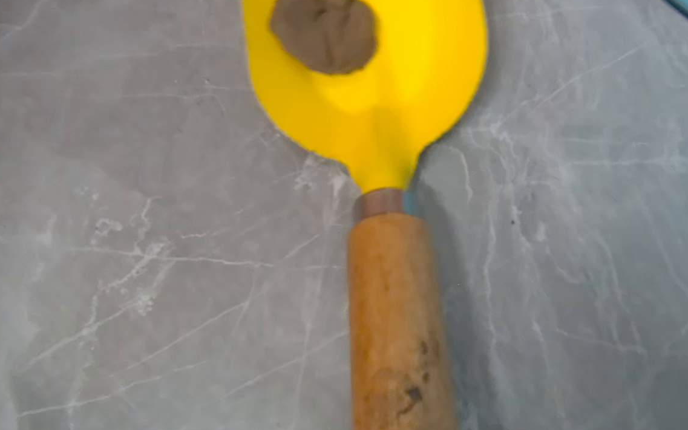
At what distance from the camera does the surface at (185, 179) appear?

139 millimetres.

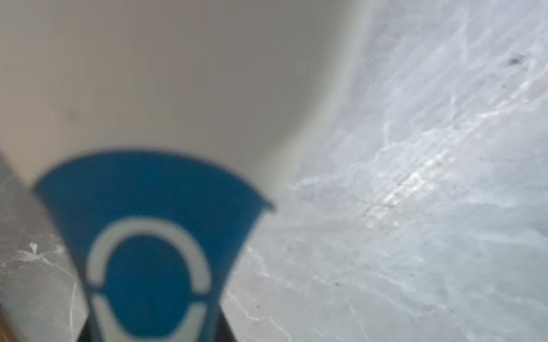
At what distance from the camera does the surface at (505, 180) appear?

143 millimetres.

